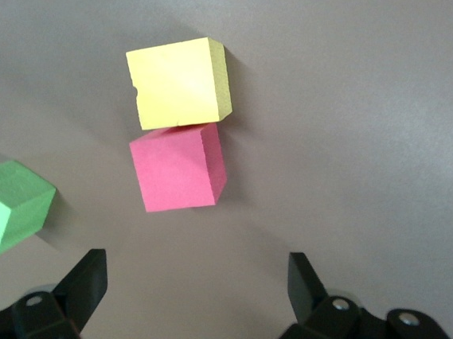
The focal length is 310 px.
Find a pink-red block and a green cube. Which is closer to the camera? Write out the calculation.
Pink-red block: at (177, 168), depth: about 23.8 cm
Green cube: at (5, 204), depth: about 28.5 cm
Depths: 23.8 < 28.5
Closer: pink-red block
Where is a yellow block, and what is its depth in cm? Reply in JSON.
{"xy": [180, 83], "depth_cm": 22.2}
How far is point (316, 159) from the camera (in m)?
0.27
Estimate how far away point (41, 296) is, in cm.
10.7
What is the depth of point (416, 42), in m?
0.24
